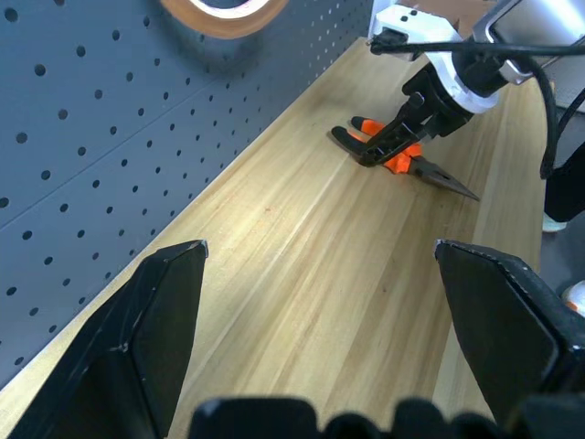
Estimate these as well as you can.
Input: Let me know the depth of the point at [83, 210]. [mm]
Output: Approximately 228mm.
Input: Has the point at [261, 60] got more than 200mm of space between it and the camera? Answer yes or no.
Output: yes
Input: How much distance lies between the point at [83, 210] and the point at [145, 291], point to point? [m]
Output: 0.189m
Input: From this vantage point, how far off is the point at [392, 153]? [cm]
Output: Estimated at 35.2cm.
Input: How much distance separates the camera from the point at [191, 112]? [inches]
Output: About 11.2in from the camera.
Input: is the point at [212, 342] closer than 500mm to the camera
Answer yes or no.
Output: yes
